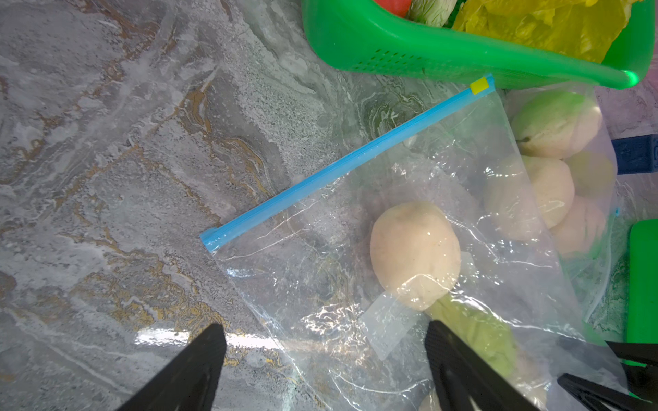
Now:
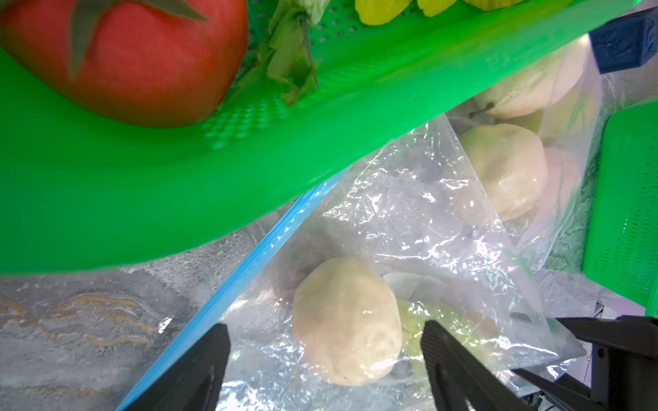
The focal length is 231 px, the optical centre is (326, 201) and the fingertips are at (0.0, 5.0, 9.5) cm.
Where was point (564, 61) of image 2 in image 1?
[582, 117]
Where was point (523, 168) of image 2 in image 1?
[553, 178]
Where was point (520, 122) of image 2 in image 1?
[550, 159]
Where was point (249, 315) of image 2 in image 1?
[319, 219]
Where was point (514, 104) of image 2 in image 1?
[545, 140]
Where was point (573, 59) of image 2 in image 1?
[589, 118]
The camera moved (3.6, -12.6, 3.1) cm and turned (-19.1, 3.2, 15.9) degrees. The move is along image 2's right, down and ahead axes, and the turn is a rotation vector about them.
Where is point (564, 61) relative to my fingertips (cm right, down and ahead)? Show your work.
Match in image 1: (582, 117)
Lens distortion: small
Without the rotation = (582, 117) rotated by (19.1, -3.2, -15.9) degrees = (567, -63)
Parallax in y = -63 − 61 = -124 px
Pixels from centre = -63 − 201 = -264 px
Depth = (focal length × move down − pixels from centre × move ahead) / parallax = (231 × (-12.6) − (-264) × 3.1) / (-124) = (-2910.6 − (-818.4)) / (-124) = -2092.2 / (-124) = 16.9 cm
Right of the camera ≈ 17.5 cm
Down from the camera ≈ -9.6 cm
From the fingertips = (right, down, depth) − fingertips = (17.5, -9.6, 16.9) − (0.0, 5.0, 9.5) = (17.5, -14.6, 7.4) cm
Between the fingers? no
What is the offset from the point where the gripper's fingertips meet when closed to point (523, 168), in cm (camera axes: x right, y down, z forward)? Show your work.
Match in image 1: (553, 178)
Lens distortion: small
Without the rotation = (553, 178) rotated by (19.1, -3.2, -15.9) degrees = (532, 30)
Parallax in y = 30 − 168 = -138 px
Pixels from centre = 30 − 201 = -171 px
Depth = (focal length × move down − pixels from centre × move ahead) / parallax = (231 × (-12.6) − (-171) × 3.1) / (-138) = (-2910.6 − (-530.1)) / (-138) = -2380.5 / (-138) = 17.2 cm
Right of the camera ≈ 14.7 cm
Down from the camera ≈ -2.3 cm
From the fingertips = (right, down, depth) − fingertips = (14.7, -2.3, 17.2) − (0.0, 5.0, 9.5) = (14.7, -7.3, 7.7) cm
Between the fingers? no
